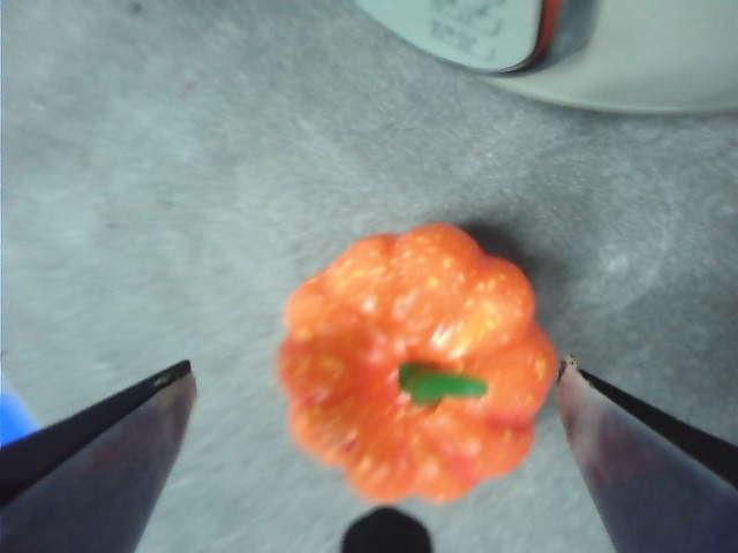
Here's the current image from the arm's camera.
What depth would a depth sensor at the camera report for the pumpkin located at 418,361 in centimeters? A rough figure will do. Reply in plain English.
The depth of the pumpkin located at 418,361 is 14 cm.
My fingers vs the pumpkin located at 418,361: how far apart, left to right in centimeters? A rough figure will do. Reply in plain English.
Compared with the fingertips, the pumpkin located at 418,361 sits off to the side by 1 cm to the right.
